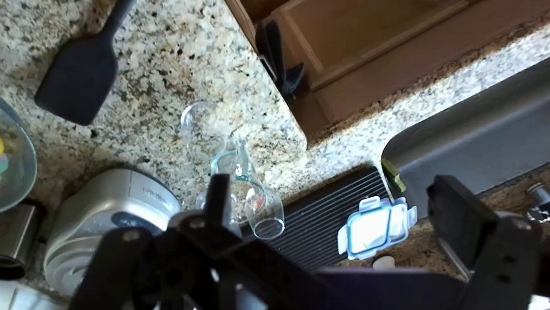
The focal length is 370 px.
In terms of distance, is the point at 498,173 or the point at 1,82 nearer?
the point at 1,82

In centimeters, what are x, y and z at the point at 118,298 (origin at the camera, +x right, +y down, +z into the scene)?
(-3.5, 3.2, 8.2)

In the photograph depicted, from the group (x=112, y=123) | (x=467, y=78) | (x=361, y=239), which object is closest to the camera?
(x=112, y=123)

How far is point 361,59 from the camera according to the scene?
99.2 cm

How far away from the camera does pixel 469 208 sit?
13.3 cm

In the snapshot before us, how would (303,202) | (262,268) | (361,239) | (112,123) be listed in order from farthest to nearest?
(361,239) > (303,202) > (112,123) > (262,268)

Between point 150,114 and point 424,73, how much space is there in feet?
1.92

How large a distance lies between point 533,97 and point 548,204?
30.9 cm

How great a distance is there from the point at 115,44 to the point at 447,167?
987 mm

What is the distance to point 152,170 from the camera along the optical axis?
0.78 meters

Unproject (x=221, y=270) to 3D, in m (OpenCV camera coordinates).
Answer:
(-0.014, 0.030, 0.094)

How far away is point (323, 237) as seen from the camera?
1001 mm

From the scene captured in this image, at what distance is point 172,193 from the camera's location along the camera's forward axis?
806 millimetres

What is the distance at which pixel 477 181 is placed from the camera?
1.09 m

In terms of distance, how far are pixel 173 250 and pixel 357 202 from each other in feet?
2.85

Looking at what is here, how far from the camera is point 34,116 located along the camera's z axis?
64.5 centimetres

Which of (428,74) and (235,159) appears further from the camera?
(428,74)

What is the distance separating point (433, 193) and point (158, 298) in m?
0.12

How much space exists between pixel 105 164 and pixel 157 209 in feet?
0.49

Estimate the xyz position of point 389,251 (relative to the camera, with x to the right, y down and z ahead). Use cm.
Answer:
(36.1, 30.3, 117.3)

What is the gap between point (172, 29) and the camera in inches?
23.62

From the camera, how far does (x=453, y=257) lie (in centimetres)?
111.3

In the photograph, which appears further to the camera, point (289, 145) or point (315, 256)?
point (315, 256)
